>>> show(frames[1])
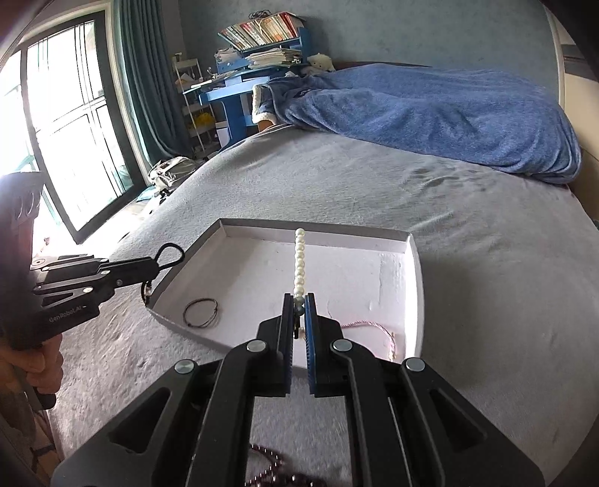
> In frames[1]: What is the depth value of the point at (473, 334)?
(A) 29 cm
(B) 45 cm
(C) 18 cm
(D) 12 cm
(C)
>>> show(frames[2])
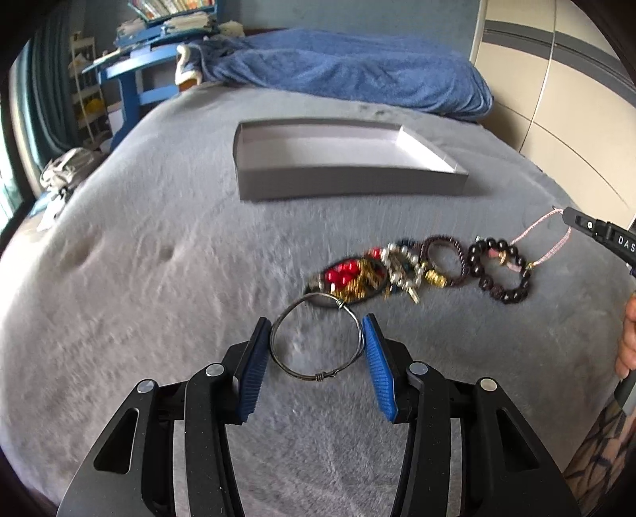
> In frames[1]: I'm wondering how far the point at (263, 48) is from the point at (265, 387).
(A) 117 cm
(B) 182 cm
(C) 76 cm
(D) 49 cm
(B)
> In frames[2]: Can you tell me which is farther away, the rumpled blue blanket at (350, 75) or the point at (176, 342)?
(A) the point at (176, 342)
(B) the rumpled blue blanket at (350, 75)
(B)
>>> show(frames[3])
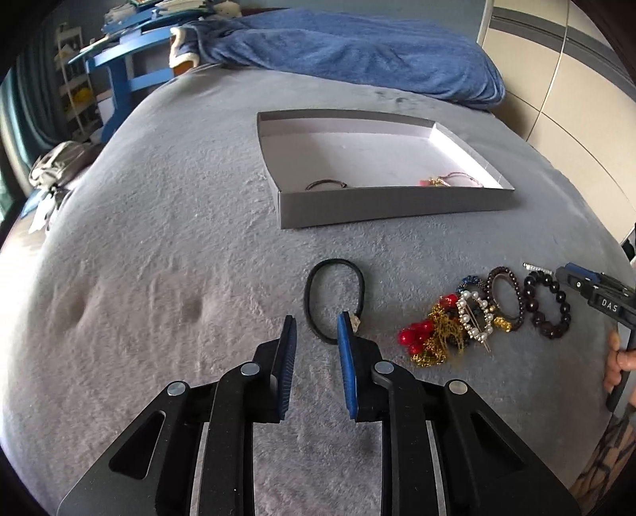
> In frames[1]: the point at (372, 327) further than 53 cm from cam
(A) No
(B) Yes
(A)
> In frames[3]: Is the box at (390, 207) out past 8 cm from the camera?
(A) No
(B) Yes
(B)
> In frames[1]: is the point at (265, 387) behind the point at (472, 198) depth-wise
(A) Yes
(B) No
(B)
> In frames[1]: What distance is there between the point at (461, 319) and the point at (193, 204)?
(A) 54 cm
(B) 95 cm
(A)
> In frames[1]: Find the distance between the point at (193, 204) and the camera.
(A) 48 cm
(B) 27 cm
(A)
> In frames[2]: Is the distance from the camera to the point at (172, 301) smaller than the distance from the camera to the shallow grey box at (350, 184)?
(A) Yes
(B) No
(A)
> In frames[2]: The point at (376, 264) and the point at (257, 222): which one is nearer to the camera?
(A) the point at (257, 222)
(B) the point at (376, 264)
(B)
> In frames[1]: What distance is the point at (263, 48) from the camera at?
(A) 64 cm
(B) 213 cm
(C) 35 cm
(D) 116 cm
(D)
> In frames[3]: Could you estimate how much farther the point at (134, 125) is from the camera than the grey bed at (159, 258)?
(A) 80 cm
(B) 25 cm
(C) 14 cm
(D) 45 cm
(C)
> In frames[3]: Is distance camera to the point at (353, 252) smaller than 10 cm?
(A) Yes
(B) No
(B)
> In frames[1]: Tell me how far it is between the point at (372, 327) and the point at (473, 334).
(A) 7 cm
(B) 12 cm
(B)
